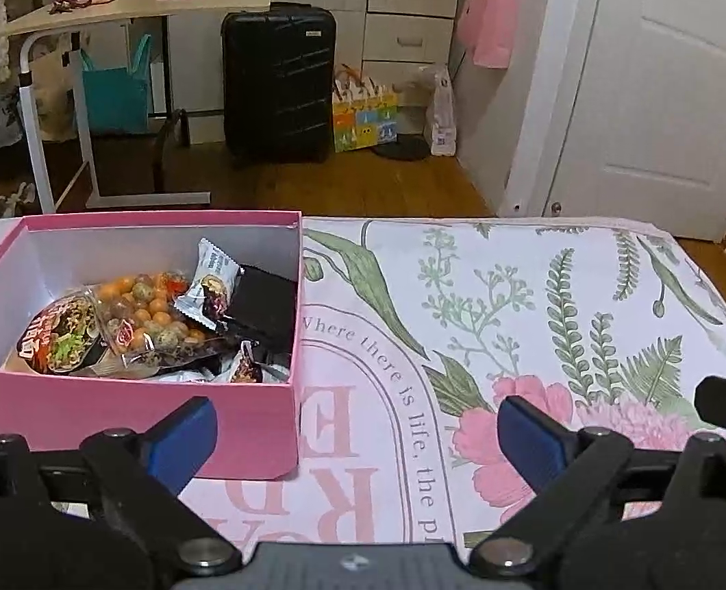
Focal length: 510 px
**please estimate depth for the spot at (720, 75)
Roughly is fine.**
approximately 1.2 meters

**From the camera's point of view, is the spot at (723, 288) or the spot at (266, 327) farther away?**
the spot at (723, 288)

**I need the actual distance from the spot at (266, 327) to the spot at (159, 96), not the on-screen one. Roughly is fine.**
approximately 1.5 meters

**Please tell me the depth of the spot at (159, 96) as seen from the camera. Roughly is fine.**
approximately 1.5 meters

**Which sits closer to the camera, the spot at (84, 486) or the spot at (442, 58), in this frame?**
the spot at (84, 486)

